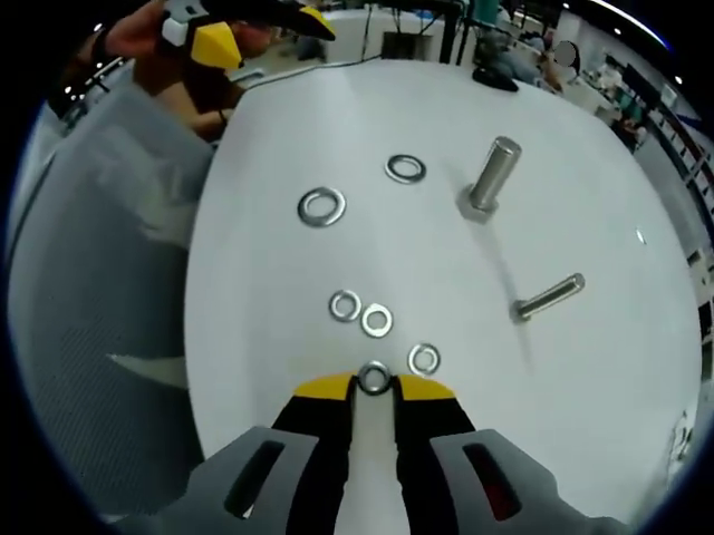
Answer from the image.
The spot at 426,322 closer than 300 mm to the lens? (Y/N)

Y

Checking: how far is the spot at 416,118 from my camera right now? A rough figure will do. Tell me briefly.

Looking through the camera, the spot at 416,118 is about 222 mm away.

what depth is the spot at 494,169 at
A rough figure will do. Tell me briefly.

The distance between the lens and the spot at 494,169 is 124 mm.

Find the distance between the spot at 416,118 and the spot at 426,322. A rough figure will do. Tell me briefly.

Measured in 3D, the distance from the spot at 416,118 to the spot at 426,322 is 223 mm.

